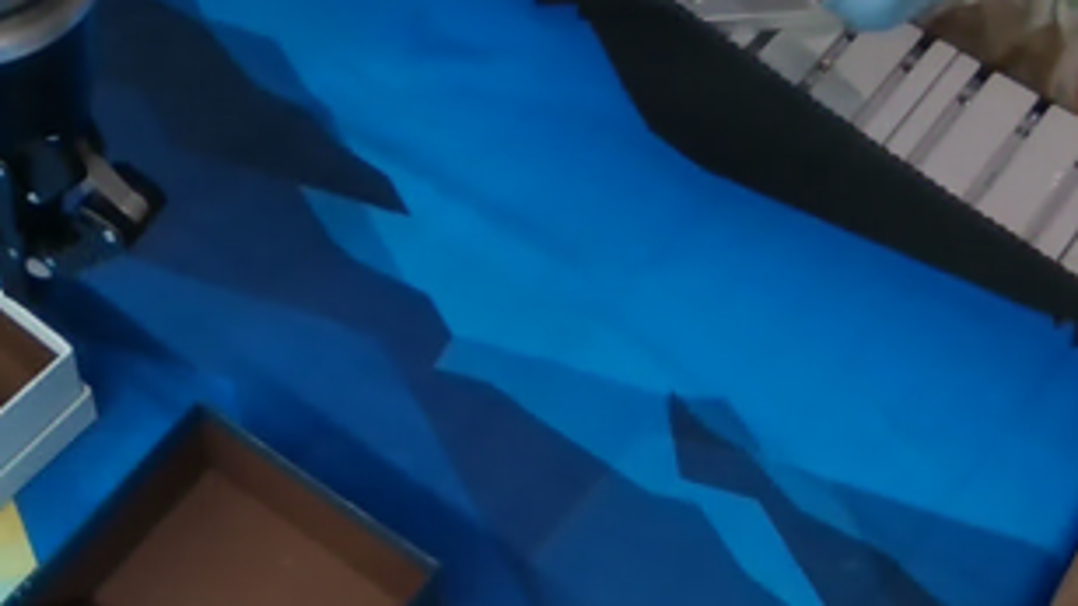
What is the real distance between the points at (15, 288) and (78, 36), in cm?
14.2
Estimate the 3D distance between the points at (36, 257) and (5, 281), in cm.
2.7
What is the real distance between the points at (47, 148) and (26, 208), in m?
0.051
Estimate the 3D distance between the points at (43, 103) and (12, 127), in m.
0.013
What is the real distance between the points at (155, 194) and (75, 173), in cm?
3.1
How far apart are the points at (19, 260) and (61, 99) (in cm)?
10.1
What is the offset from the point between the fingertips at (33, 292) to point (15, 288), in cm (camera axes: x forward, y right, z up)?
-1.9, -0.3, 0.0
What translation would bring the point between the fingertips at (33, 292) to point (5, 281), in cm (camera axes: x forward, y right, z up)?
-1.8, -0.7, 0.3
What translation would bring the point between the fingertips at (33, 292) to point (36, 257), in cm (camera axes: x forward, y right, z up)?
-3.9, 0.9, 1.1
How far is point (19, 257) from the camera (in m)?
0.606
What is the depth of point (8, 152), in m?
0.551
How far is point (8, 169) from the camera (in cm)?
55.1
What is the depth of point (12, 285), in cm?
63.2
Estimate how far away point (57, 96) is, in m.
0.521
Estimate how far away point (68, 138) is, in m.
0.537
